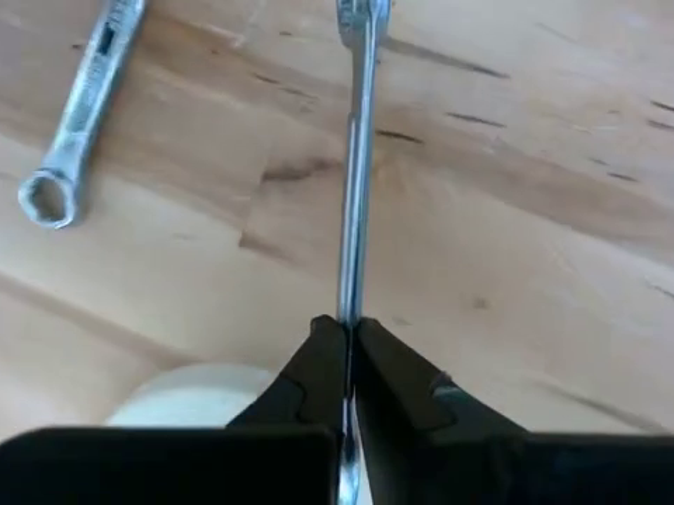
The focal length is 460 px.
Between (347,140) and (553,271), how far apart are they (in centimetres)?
7.1

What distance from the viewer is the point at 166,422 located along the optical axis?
13.8 centimetres

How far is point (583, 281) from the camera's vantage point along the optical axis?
0.137 metres

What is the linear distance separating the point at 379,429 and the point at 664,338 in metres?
0.107

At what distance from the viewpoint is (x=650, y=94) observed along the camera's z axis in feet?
0.412

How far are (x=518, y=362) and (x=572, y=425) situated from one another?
1.06 inches

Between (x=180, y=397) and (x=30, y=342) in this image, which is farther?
(x=30, y=342)

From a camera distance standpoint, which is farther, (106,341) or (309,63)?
(106,341)

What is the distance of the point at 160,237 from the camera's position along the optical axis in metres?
0.145

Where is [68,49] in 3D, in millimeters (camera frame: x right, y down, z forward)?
(-84, -64, 135)

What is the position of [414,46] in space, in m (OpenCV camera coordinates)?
(0.021, -0.057, 0.128)

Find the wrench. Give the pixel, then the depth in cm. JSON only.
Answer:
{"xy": [354, 167], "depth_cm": 13.6}

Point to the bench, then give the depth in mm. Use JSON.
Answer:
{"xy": [583, 267], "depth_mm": 136}

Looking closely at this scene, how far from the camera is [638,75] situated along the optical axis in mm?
125

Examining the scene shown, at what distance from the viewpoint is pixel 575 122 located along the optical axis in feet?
0.421

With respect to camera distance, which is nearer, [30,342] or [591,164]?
[591,164]

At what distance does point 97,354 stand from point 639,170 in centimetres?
18.0

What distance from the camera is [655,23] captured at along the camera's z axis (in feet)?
0.400

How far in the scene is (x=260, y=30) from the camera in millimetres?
130
